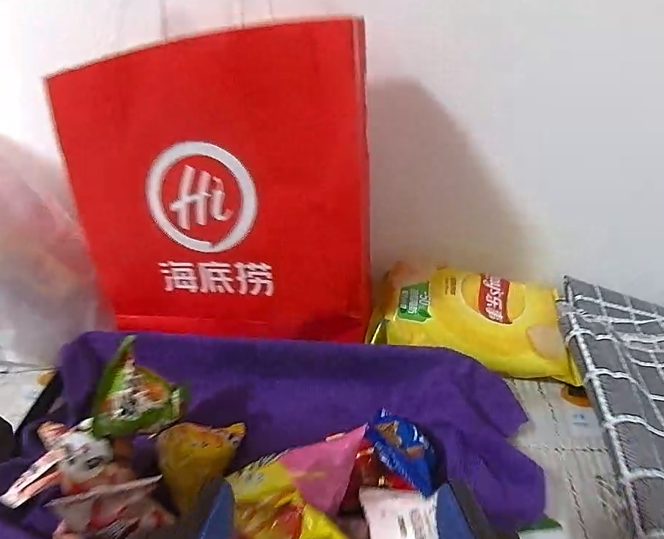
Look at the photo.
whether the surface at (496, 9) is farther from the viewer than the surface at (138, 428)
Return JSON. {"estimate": true}
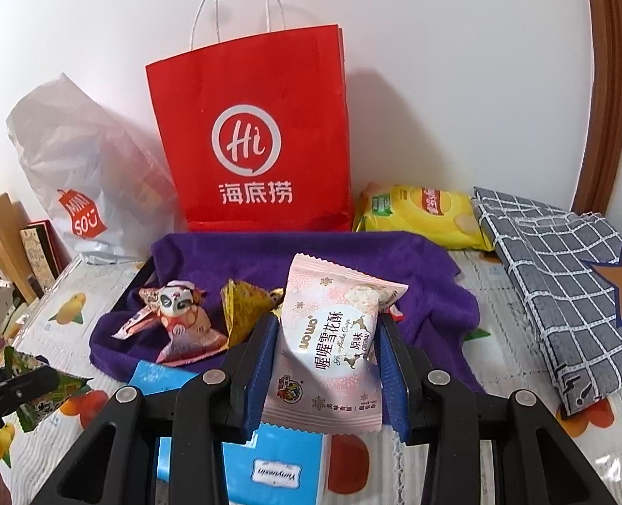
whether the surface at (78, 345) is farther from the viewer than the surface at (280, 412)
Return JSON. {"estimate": true}
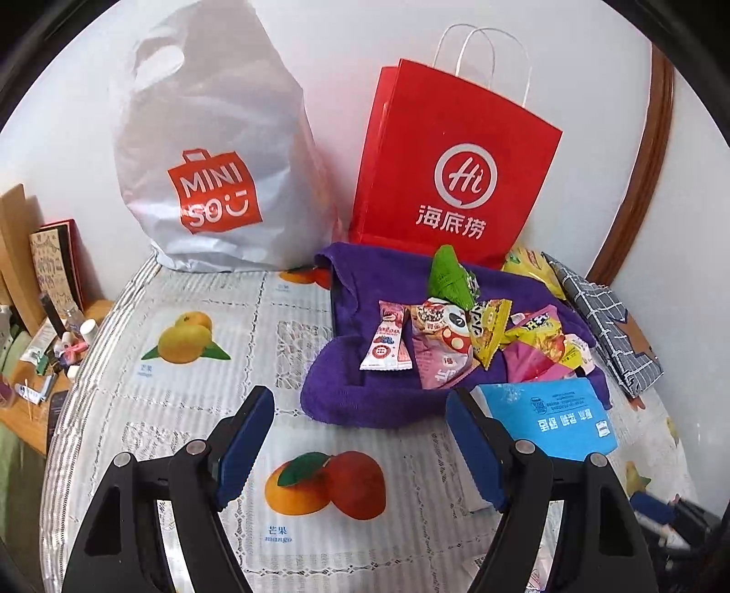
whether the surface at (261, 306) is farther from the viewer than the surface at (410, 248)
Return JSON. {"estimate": false}
